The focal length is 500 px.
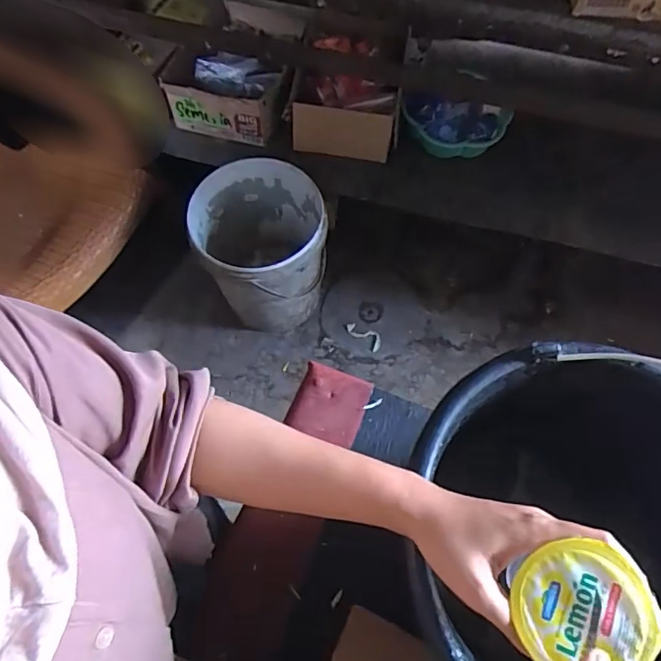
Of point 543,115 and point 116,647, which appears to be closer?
point 116,647

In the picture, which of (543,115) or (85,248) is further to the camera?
(85,248)

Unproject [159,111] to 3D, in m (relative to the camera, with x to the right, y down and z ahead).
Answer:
(-0.427, -0.547, 1.258)

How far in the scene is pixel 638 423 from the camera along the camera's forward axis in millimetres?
413

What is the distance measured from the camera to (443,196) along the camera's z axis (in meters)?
1.169

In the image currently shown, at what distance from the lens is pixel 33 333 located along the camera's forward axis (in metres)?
0.286

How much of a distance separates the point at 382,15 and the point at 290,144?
16.52 inches

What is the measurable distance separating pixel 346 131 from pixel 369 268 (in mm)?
396

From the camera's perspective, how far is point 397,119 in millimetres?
1204

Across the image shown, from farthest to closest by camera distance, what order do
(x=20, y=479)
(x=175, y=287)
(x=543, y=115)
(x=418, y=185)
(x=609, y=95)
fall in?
1. (x=175, y=287)
2. (x=418, y=185)
3. (x=543, y=115)
4. (x=609, y=95)
5. (x=20, y=479)

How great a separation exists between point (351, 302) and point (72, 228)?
72.1cm

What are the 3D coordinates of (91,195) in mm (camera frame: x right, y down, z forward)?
(-562, -317, 1182)

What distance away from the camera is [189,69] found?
121.6cm

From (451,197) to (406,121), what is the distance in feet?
0.720

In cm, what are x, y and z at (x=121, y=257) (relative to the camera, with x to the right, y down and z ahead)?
(-50.4, -17.6, 121.4)

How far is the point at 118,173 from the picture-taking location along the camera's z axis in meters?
1.192

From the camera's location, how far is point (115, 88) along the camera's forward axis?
1235 mm

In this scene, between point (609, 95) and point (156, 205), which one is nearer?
point (609, 95)

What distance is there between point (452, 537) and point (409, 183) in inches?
39.53

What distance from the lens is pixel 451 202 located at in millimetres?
1173

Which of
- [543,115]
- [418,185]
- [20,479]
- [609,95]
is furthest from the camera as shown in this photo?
[418,185]

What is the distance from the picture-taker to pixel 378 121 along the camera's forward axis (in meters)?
1.114

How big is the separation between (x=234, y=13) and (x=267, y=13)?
0.115 meters
